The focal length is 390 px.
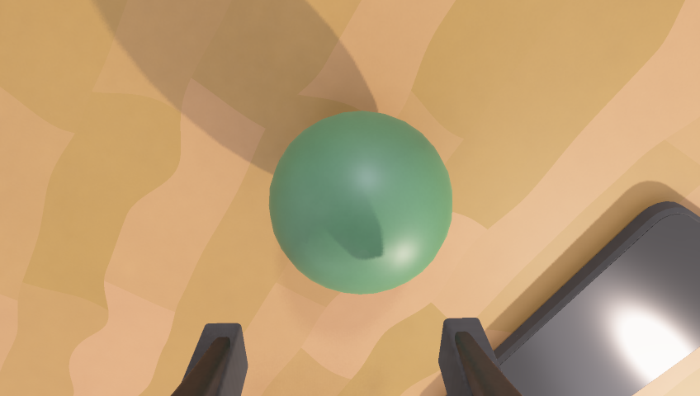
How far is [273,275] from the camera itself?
172mm

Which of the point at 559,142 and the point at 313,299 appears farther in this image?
the point at 313,299

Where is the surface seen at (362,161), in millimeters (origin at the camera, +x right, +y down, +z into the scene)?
(3, -9, 98)

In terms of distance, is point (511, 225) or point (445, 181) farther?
point (511, 225)

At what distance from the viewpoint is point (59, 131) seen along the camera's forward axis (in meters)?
0.142

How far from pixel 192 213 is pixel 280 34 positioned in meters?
0.078

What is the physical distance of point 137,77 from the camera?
13.4 centimetres

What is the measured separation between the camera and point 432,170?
0.345 feet

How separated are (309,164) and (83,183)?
106 millimetres

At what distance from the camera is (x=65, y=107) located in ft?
0.454

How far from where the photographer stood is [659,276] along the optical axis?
0.164 meters

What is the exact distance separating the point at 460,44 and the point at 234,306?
14.4cm

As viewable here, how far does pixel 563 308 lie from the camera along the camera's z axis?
0.562 feet

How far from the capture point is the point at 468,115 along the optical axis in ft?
0.461

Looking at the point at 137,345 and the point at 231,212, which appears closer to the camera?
the point at 231,212

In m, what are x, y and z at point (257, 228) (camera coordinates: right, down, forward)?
(-0.038, 0.013, 0.161)

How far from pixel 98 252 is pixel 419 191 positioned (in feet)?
0.470
